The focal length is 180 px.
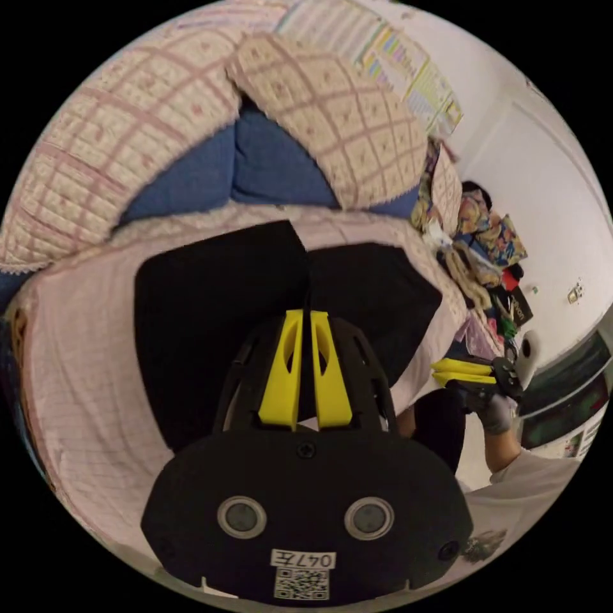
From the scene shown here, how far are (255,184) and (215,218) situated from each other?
0.903 ft

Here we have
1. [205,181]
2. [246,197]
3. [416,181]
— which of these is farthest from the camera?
[416,181]

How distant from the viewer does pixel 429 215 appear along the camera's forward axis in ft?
5.199

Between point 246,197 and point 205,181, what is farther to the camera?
point 246,197

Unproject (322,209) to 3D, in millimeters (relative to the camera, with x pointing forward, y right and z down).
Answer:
(1087, 83, -691)

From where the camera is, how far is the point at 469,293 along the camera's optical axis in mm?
1371

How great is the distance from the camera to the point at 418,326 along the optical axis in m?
0.804

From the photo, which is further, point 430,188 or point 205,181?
point 430,188

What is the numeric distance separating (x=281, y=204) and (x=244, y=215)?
0.236 meters

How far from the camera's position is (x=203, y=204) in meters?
0.682

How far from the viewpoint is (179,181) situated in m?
0.510

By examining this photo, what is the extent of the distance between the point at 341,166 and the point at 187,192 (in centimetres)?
81.7

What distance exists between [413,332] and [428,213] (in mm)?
1662

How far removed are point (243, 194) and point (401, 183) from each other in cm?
118.1

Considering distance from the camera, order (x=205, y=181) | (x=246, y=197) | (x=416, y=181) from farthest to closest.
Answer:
1. (x=416, y=181)
2. (x=246, y=197)
3. (x=205, y=181)

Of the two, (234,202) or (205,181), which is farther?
(234,202)

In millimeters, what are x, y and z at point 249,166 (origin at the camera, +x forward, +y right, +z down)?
(697, -301, -729)

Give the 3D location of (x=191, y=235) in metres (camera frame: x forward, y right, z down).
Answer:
(0.636, -0.508, -0.332)

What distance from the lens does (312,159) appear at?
733 mm

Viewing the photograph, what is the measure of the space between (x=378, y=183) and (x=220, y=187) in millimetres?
1001

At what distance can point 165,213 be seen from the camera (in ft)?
1.958

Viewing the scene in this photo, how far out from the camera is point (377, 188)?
101.9 centimetres

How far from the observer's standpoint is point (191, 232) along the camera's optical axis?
0.647 m
